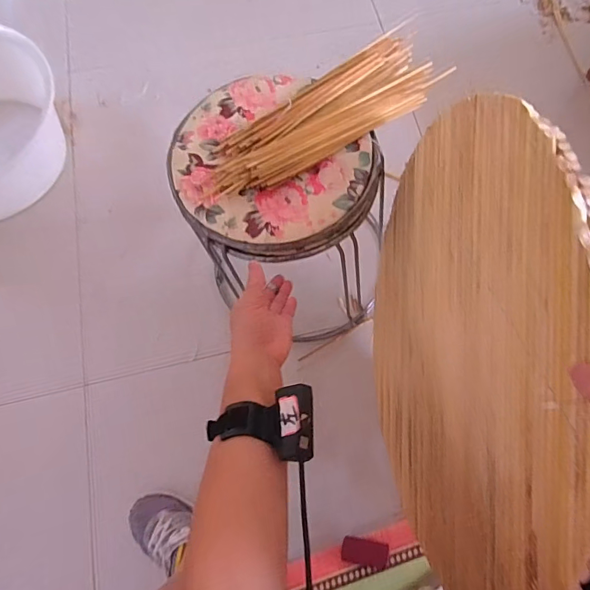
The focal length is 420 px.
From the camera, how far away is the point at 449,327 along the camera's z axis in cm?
46.7

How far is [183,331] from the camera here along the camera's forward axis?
2.970 feet

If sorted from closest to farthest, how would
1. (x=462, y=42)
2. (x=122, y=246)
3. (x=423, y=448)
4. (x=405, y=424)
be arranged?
(x=423, y=448)
(x=405, y=424)
(x=122, y=246)
(x=462, y=42)

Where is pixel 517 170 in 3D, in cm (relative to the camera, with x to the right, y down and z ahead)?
(18.7, -10.3, 33.3)

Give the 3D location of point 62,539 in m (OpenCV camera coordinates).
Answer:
(-0.394, 0.427, 0.777)

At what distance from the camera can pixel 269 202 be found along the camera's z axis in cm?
57.3

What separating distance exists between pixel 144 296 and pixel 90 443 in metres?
0.30

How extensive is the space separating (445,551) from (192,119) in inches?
26.34

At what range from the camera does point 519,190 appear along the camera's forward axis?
330 mm

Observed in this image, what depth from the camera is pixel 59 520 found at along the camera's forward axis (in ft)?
2.58

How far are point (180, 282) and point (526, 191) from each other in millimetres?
760

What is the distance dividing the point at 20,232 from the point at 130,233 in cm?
21.8

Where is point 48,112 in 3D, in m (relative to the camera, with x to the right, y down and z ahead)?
(-0.513, -0.384, 1.020)

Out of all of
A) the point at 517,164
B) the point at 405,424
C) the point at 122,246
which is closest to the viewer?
the point at 517,164

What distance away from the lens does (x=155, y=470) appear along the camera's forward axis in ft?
2.66

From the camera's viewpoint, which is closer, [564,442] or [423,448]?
[564,442]

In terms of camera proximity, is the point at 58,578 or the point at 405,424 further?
the point at 58,578

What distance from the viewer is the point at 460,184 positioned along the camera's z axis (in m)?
0.45

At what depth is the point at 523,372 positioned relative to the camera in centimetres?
31.9

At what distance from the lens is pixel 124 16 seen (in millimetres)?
1216

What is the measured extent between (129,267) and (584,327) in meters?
0.90

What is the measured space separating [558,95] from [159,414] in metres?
1.24

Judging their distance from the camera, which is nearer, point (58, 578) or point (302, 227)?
point (302, 227)
